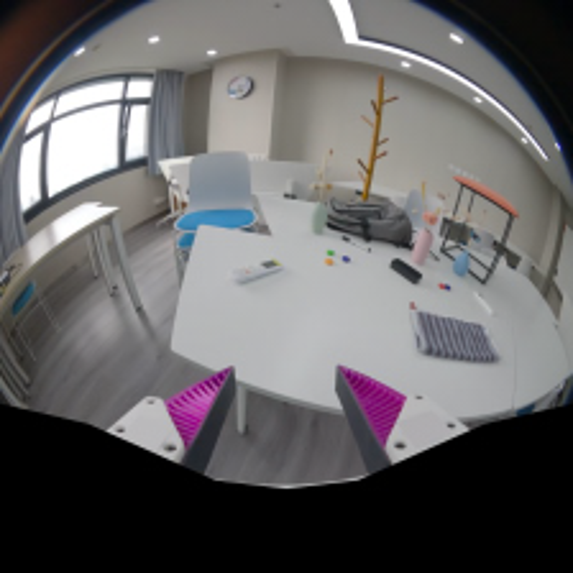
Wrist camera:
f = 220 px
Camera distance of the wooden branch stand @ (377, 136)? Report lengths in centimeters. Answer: Roughly 117.1 centimeters
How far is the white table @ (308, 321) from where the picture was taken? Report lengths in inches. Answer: Roughly 20.9 inches
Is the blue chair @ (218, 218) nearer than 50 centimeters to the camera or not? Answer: No
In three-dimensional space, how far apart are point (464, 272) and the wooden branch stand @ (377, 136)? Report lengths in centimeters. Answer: Roughly 103.7 centimeters
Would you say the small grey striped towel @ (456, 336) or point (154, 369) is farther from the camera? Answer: Point (154, 369)
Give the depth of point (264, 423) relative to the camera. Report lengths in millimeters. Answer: Roughly 1005 millimeters
